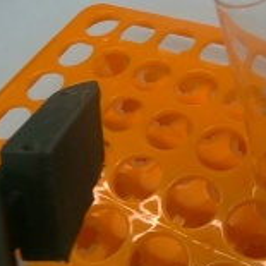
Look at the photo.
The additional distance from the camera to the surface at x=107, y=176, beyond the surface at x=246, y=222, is 1 inch.
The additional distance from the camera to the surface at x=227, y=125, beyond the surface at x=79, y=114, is 2 inches.
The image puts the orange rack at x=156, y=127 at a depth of 6 inches.
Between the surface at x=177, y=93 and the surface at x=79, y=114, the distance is 3 inches.
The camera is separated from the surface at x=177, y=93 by 6 inches.
